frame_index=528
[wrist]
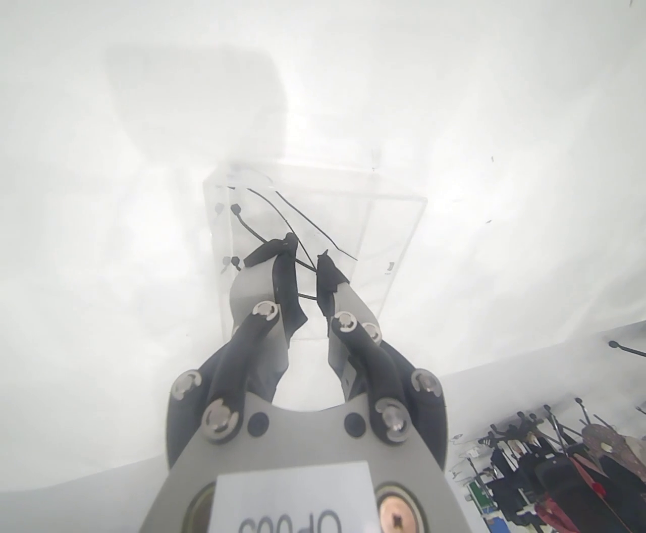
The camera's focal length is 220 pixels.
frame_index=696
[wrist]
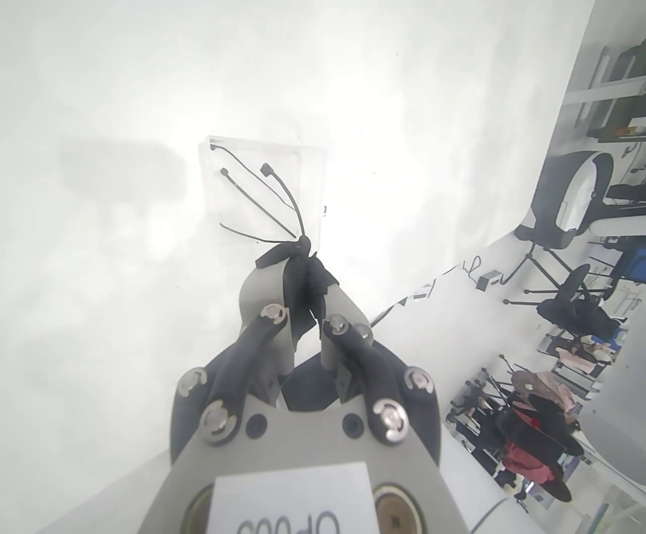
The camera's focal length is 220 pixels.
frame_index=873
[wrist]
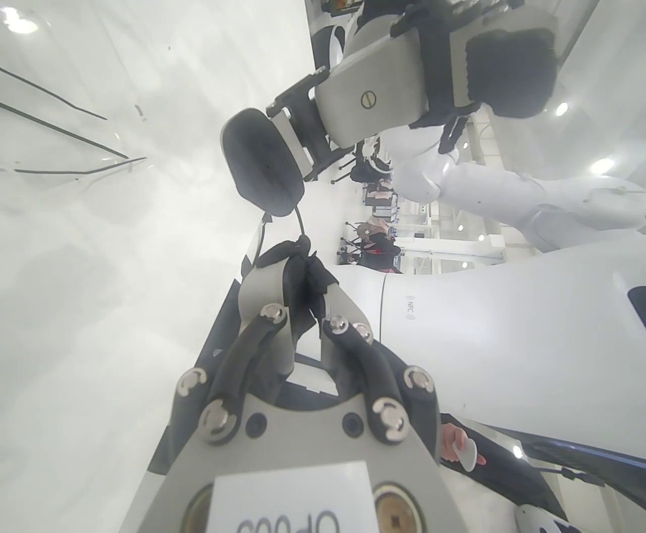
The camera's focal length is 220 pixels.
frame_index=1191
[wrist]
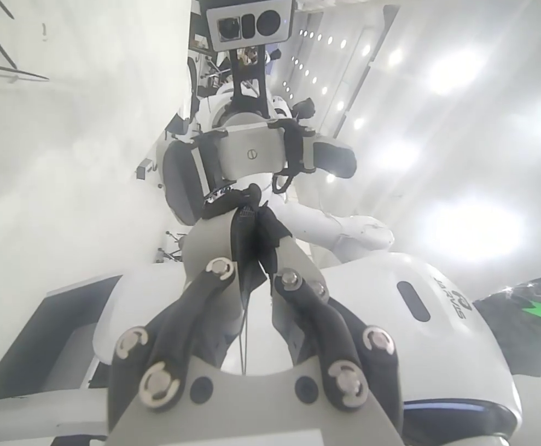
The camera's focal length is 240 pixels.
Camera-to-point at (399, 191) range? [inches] 187.9
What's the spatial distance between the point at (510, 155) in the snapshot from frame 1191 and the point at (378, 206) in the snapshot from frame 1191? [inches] 80.2
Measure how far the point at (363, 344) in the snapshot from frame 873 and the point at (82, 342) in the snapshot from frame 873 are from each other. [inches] 8.6
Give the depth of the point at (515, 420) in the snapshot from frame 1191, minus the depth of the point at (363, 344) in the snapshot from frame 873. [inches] 10.6
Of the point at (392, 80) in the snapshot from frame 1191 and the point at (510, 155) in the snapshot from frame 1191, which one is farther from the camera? point at (392, 80) in the snapshot from frame 1191
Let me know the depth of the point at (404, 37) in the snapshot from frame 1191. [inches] 191.0
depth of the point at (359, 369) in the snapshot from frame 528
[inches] 2.9
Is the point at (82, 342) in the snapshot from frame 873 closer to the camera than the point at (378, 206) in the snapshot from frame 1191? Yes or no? yes
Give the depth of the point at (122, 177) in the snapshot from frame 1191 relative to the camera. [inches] 14.0
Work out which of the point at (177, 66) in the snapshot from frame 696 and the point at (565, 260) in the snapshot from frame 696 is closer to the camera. point at (177, 66) in the snapshot from frame 696
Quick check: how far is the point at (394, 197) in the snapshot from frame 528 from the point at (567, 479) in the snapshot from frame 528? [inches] 149.0
